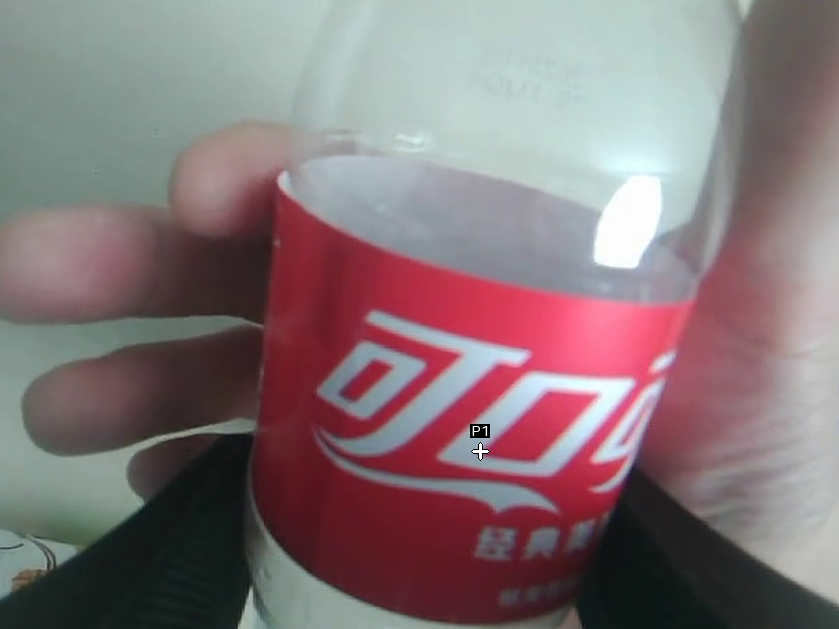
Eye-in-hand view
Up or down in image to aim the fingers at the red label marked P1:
Up.
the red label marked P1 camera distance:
8.0 centimeters.
